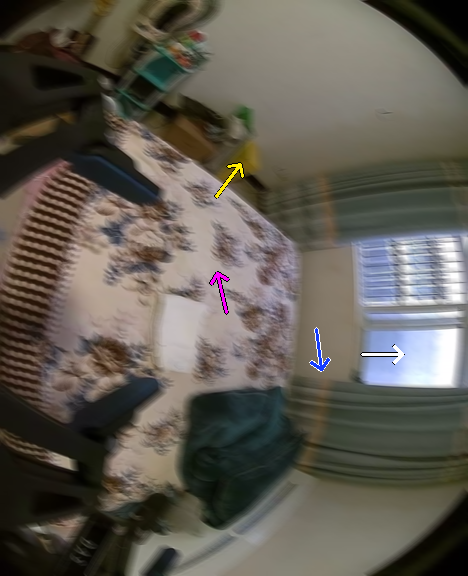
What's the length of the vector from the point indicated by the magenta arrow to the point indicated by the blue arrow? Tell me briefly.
Estimated: 122 cm.
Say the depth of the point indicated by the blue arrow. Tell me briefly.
Approximately 157 cm.
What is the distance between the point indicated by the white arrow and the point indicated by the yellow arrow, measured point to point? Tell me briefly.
approx 202 cm
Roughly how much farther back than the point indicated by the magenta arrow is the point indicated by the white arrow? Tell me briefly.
28 cm more distance.
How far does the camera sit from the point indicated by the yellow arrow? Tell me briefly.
155 cm or so.
